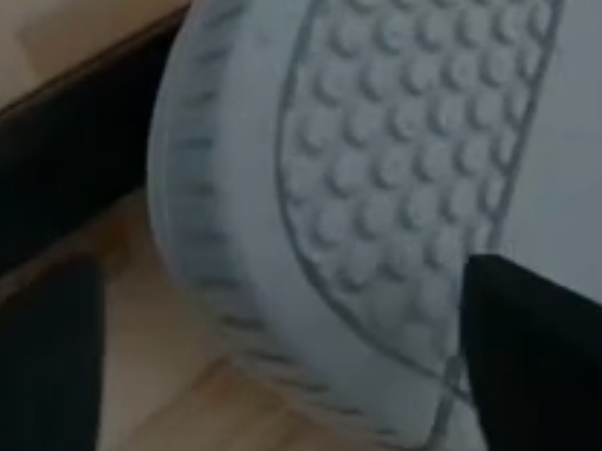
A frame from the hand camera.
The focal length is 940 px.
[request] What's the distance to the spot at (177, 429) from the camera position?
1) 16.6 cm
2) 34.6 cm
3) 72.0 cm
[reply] 1
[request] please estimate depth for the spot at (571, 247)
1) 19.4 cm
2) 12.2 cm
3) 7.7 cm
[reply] 2
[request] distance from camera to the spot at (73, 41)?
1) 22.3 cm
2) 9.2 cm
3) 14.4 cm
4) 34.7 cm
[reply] 3
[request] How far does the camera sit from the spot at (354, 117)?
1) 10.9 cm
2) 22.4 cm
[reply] 1
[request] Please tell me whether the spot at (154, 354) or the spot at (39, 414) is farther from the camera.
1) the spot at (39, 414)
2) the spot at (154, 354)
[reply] 2
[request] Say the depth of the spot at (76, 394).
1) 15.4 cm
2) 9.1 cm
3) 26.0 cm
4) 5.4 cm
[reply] 2
